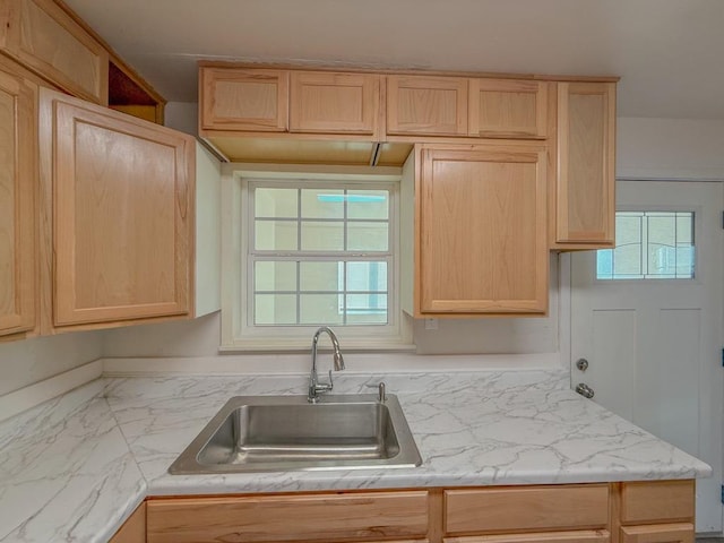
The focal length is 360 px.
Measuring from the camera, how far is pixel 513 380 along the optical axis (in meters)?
1.73

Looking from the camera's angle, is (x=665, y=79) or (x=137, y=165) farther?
(x=665, y=79)

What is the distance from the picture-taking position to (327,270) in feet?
6.22

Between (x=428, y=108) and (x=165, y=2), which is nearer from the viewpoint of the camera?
(x=165, y=2)

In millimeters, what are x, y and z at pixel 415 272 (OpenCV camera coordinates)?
(217, 2, 1437)

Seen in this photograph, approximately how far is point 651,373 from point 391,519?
168cm

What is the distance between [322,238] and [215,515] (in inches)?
49.3

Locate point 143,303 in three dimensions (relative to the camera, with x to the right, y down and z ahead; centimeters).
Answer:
(-78, 11, 126)

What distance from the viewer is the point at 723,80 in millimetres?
1522

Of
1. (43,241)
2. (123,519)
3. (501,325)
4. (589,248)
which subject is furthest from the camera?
(501,325)

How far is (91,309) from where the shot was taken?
113 centimetres

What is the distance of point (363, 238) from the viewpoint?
1.90 meters

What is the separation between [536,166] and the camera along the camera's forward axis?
4.71 ft

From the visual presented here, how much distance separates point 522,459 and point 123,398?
1.64 metres

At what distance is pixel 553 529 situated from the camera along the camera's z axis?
1.08m

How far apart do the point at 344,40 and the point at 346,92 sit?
18 centimetres

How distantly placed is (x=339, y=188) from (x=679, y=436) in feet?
7.31

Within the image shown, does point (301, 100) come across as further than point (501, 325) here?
No

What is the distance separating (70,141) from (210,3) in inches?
23.8

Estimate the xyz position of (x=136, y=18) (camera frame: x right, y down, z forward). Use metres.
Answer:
(-0.74, -0.83, 1.17)

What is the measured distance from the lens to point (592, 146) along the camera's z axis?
4.79ft

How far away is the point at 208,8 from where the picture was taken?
112 cm

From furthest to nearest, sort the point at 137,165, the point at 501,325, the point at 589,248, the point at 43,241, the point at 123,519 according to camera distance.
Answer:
1. the point at 501,325
2. the point at 589,248
3. the point at 137,165
4. the point at 43,241
5. the point at 123,519
